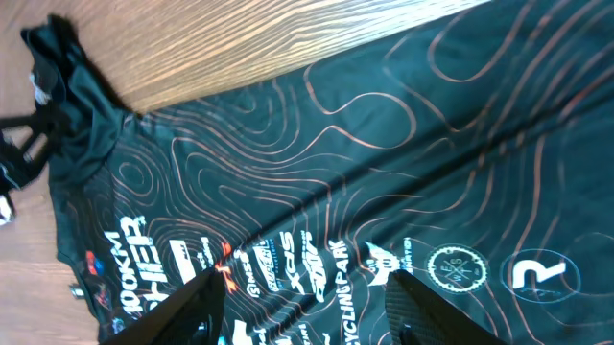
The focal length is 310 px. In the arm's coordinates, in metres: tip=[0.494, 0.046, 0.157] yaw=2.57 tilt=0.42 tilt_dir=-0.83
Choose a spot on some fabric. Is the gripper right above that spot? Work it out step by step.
Fabric: at (413, 157)
Going straight down, the gripper lands at: (390, 154)
Error right in the picture ≈ 0.017 m
Error up in the picture ≈ 0.000 m
Picture right, in the arm's axes = (cos(yaw), sin(yaw)) = (cos(2.57), sin(2.57)) = (-0.841, 0.541)
Picture up, in the arm's axes = (-sin(yaw), cos(yaw)) = (-0.541, -0.841)
Move = error right × picture right + error up × picture up = 0.017 × (-0.841, 0.541) + 0.000 × (-0.541, -0.841) = (-0.014, 0.009) m
New position = tip + move = (0.494, 0.046) + (-0.014, 0.009) = (0.480, 0.055) m
Distance to move = √((-0.014)² + 0.009²) = 0.017 m
Lined up (within 0.02 m)? 0.017 < 0.02, so yes
